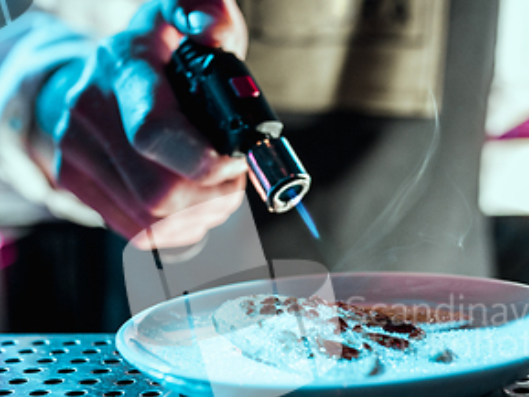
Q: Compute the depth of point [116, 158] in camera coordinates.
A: 64.6 centimeters
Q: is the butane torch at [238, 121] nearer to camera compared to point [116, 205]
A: yes
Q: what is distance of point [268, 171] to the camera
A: 49.4 centimeters
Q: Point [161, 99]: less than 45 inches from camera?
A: yes
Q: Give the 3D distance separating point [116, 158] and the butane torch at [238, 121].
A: 17.0 centimeters
